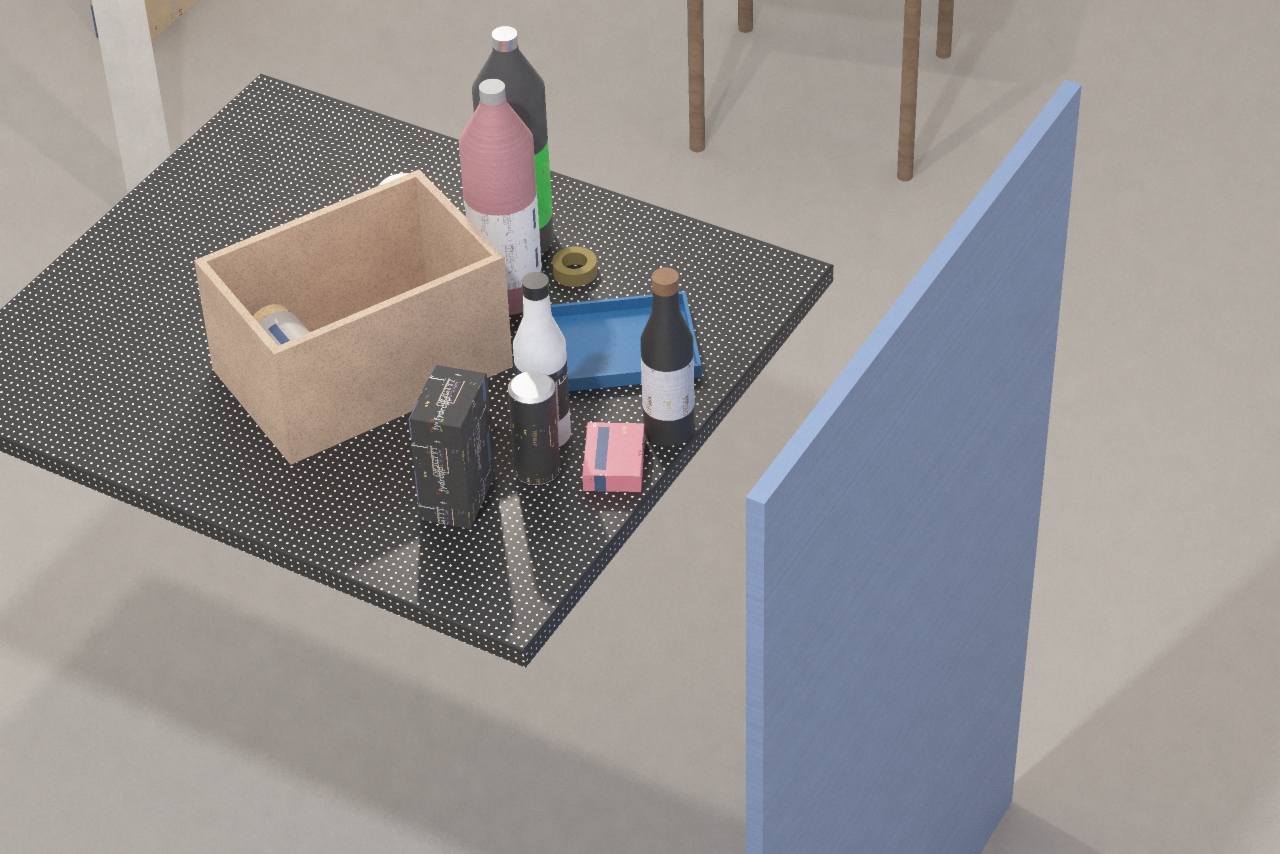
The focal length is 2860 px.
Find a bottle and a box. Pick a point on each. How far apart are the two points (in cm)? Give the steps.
Bottle: pixel (502, 185), depth ≈ 336.0 cm
Box: pixel (614, 457), depth ≈ 326.7 cm
Offset across the image ≈ 34.4 cm
Depth offset = 336.0 − 326.7 = 9.3 cm
Total distance = √(offset across the image² + depth offset²) = √(34.4² + 9.3²) = 35.6 cm
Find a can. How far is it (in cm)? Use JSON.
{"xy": [534, 427], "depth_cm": 320.9}
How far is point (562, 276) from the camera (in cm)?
352.6
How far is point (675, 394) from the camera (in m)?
3.264
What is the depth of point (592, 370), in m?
3.413
